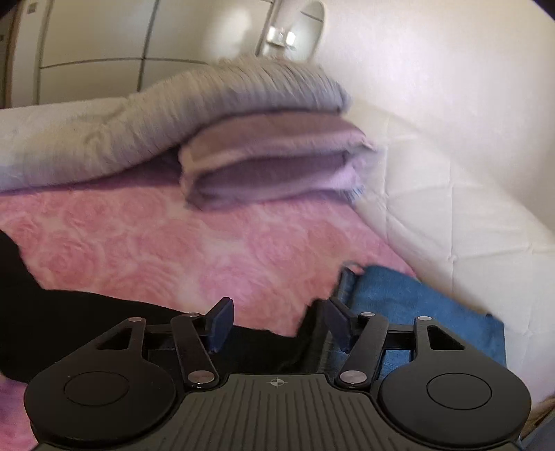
[request] With the gripper opened to 400 millimeters, will the folded lilac blanket located at (277, 162) fit between the fingers?
[reply] yes
[request] How far from the camera would you say the grey ribbed blanket located at (156, 117) is?
[reply] 463 millimeters
[request] distance camera the folded lilac blanket located at (277, 162)
[reply] 525 millimeters
